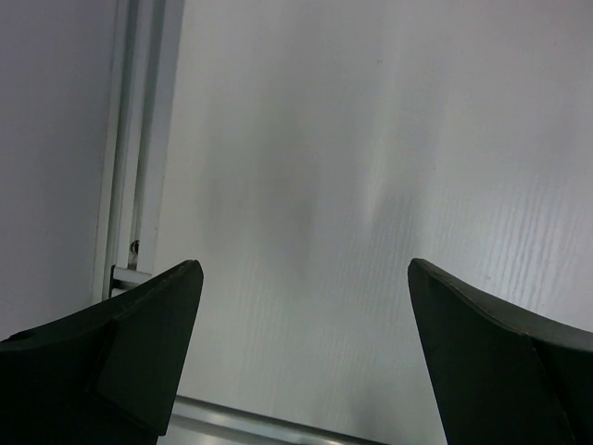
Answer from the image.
Tell me the distance from the viewpoint to pixel (430, 321).
Answer:
12.3 cm
How much farther than pixel (415, 271) is pixel (369, 218) from the camera?
Answer:
10.4 cm
closest to cam between pixel (159, 314) and pixel (3, 137)?
Answer:
pixel (159, 314)
What's the spatial distance between pixel (179, 224) and pixel (369, 218)?
Answer:
13.5 cm
What is the direct line distance between pixel (430, 321) and pixel (159, 314)?
Answer:
8.8 cm
How much distance separates the camera from pixel (179, 224)?
Answer:
26.2 cm
